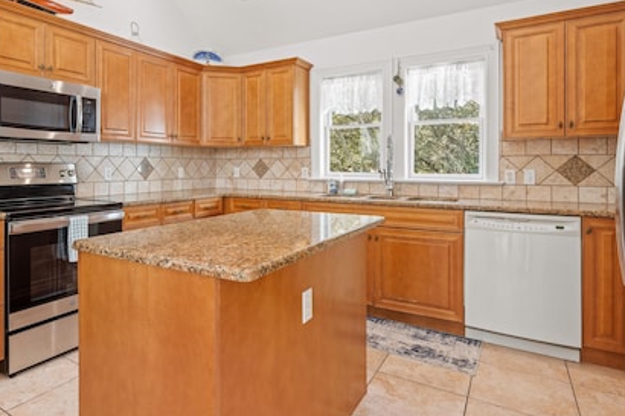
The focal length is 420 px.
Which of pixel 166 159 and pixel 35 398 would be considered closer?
pixel 35 398

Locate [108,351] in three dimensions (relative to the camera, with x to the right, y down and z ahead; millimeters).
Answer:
(-701, 488, 1379)

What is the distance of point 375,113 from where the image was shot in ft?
13.7

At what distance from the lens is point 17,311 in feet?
7.55

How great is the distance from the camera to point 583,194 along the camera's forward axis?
347 cm

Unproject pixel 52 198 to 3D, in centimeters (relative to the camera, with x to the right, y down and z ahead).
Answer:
(-203, -7, 297)

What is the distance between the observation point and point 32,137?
99.1 inches

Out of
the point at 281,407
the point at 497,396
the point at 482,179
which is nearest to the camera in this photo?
the point at 281,407

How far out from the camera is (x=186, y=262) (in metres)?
1.13

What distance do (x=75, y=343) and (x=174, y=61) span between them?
103 inches

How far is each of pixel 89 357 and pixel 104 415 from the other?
0.65 ft

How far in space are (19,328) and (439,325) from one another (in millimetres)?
2919

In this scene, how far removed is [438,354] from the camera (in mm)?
3049

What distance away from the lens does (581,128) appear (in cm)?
314

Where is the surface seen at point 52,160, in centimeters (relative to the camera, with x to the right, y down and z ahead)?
(-208, -37, 302)

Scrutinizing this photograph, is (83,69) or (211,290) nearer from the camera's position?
(211,290)

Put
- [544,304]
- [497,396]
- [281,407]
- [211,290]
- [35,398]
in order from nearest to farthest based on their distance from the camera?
[211,290], [281,407], [35,398], [497,396], [544,304]

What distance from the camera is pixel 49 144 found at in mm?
2983

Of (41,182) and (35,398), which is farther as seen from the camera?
(41,182)

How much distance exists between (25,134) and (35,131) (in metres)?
0.08

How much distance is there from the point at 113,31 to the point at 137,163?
4.17 feet

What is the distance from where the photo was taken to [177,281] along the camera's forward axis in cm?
121

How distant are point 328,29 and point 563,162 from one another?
2364 millimetres
